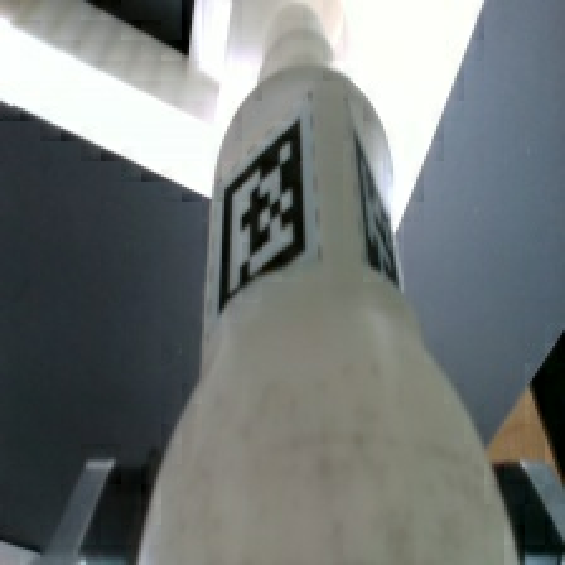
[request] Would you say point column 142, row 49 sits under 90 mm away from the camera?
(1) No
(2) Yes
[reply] (1)
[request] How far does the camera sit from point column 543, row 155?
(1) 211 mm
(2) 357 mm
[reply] (1)
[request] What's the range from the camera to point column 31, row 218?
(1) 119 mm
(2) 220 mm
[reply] (2)
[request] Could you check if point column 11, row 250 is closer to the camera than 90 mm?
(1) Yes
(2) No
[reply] (2)
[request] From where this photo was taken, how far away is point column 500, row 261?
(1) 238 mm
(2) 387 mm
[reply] (1)
